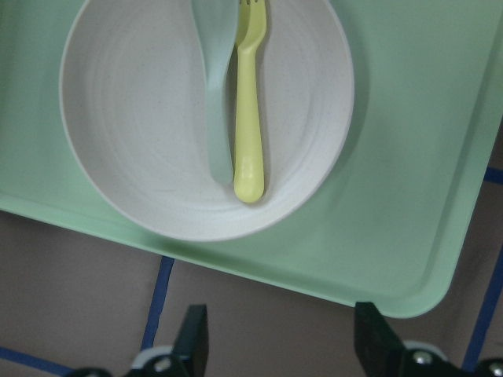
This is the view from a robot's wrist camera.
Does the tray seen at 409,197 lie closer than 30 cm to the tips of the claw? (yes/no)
yes

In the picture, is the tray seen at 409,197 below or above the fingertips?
above

